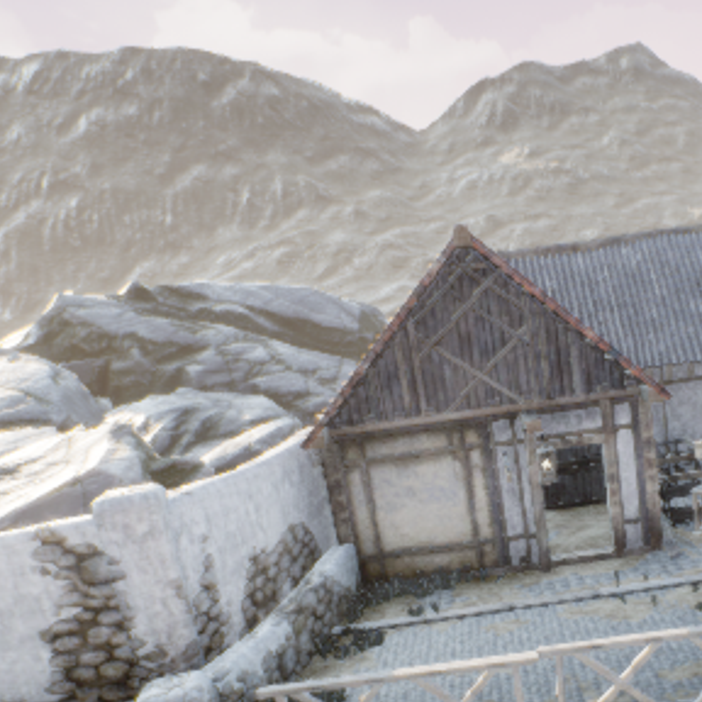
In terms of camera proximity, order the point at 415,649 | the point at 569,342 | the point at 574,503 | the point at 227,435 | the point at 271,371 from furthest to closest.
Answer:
the point at 271,371 > the point at 227,435 > the point at 574,503 > the point at 569,342 > the point at 415,649

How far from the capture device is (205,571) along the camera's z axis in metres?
10.3

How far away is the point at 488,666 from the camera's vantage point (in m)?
7.69

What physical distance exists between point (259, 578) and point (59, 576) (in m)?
2.87

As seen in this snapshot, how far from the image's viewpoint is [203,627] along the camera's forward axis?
998 centimetres

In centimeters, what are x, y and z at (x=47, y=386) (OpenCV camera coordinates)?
(-803, 125, 2393)

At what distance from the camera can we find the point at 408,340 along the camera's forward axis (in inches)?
531

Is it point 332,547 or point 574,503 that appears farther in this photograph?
point 574,503

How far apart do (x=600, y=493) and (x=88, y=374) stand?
1981cm

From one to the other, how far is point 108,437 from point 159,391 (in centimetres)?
1382

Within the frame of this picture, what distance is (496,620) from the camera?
11.6 metres

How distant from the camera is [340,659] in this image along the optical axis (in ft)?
37.0

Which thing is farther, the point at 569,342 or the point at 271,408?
the point at 271,408

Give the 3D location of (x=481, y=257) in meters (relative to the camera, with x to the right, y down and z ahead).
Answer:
(2.20, -1.48, 13.19)

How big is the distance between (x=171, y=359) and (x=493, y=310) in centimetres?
1962

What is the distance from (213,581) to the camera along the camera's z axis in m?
10.4

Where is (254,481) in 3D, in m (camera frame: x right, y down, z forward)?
(-1.38, 2.00, 12.05)

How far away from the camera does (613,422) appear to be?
13.2 m

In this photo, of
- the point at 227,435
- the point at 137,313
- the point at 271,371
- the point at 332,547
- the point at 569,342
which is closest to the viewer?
the point at 569,342

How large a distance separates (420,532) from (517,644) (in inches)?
144

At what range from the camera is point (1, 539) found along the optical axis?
970cm

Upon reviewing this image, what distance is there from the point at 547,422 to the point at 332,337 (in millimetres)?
20941
